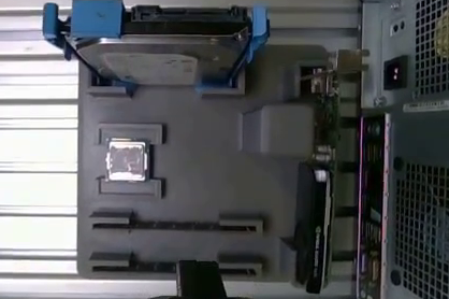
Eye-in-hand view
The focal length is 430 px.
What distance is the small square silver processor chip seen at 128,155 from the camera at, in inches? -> 14.1 inches, roughly.
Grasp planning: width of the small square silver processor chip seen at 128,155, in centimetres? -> I'd say 3.6 centimetres.
